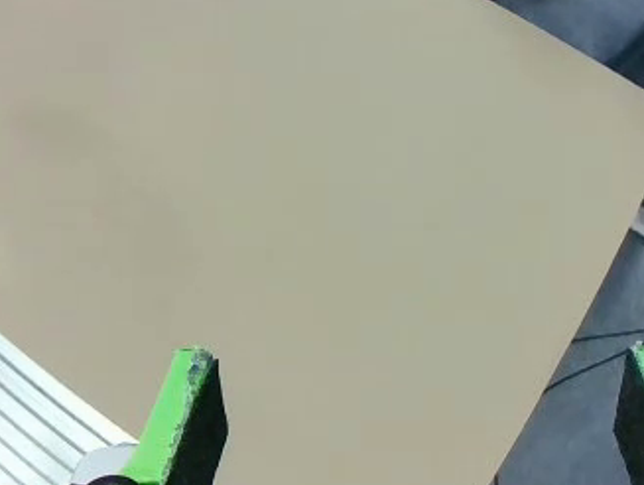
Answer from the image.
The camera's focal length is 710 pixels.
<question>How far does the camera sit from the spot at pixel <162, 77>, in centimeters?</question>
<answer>about 75.7 cm</answer>
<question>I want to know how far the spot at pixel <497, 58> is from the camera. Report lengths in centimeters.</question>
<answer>about 74.4 cm</answer>
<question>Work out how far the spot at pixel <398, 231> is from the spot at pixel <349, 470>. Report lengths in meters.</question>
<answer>about 0.243 m</answer>
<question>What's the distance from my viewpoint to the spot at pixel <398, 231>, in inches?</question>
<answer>about 28.1 in</answer>
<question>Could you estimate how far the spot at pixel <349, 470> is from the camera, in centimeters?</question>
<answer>about 67.4 cm</answer>
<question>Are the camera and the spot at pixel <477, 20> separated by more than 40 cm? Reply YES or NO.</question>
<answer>YES</answer>
